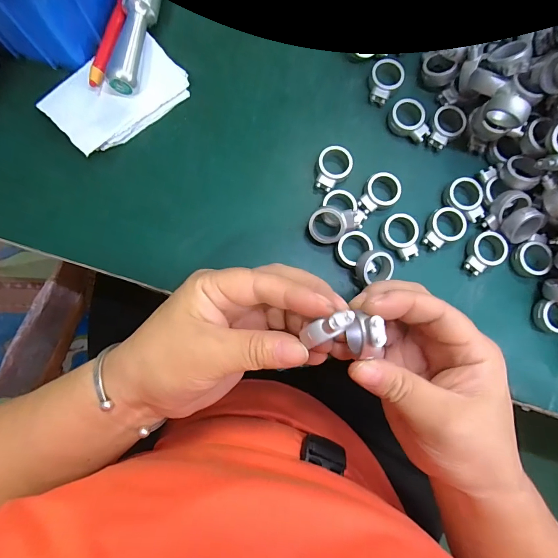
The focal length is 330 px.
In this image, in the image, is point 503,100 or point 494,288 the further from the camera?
point 494,288

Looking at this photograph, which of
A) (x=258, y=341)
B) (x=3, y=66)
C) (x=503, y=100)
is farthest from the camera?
(x=3, y=66)

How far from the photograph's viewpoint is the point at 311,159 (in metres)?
0.26

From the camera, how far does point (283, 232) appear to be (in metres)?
0.25

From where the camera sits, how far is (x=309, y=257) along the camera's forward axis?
0.822ft

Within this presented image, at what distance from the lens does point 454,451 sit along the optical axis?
163mm

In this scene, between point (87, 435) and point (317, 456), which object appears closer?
point (87, 435)

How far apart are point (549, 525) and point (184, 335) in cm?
23.2

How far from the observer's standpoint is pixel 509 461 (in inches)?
6.93

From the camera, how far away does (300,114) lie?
0.865 feet

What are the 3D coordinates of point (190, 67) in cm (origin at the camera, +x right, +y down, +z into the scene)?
(-6.7, -16.2, 25.5)

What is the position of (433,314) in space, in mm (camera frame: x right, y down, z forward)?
(80, 18, 173)

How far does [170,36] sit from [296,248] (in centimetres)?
19.0

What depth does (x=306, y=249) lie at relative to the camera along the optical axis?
0.25 meters

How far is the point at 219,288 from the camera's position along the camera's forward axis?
0.589 feet

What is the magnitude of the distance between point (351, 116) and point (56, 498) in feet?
0.99

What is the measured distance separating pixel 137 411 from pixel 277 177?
18.4 centimetres

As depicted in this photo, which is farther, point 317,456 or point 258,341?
point 317,456

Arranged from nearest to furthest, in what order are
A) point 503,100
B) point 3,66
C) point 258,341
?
point 258,341 → point 503,100 → point 3,66

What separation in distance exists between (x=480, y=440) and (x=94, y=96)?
0.32 m

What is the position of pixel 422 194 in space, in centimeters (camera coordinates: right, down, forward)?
(11.2, -6.5, 25.9)

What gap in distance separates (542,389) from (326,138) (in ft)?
0.81

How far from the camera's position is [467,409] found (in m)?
0.17
